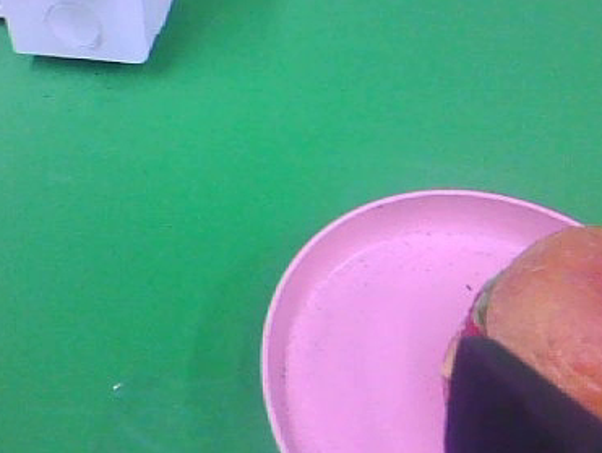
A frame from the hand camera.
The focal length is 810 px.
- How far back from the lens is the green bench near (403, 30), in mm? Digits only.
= 572
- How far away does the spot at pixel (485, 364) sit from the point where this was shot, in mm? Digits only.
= 119
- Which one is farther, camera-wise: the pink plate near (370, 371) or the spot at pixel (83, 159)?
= spot at pixel (83, 159)
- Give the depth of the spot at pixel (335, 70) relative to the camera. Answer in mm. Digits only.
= 545
